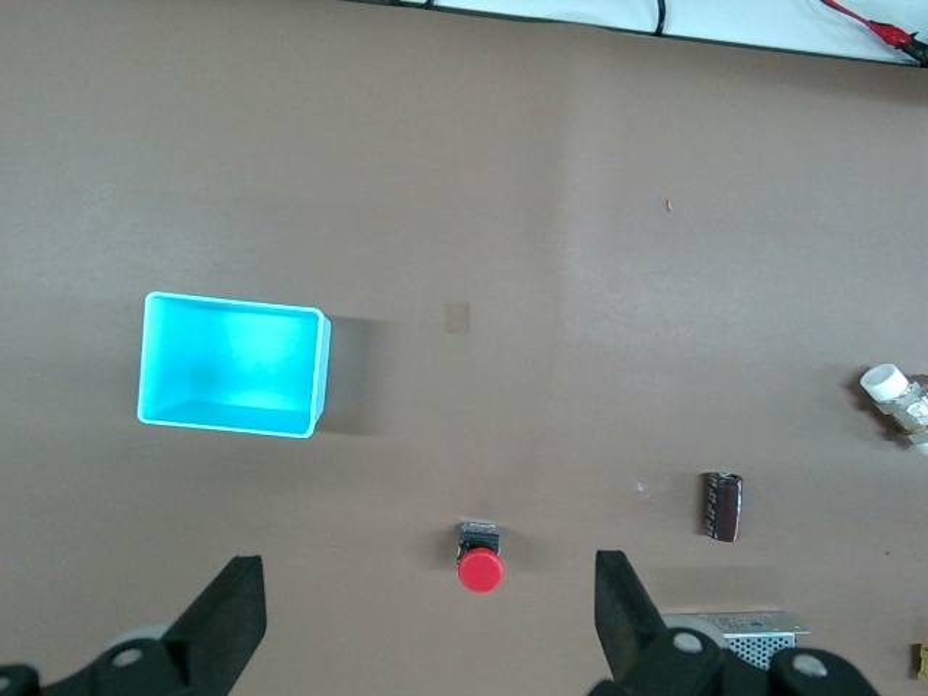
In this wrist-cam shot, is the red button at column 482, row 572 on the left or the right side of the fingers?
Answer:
Right.
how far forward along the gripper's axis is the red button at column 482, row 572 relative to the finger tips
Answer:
30.3 cm.
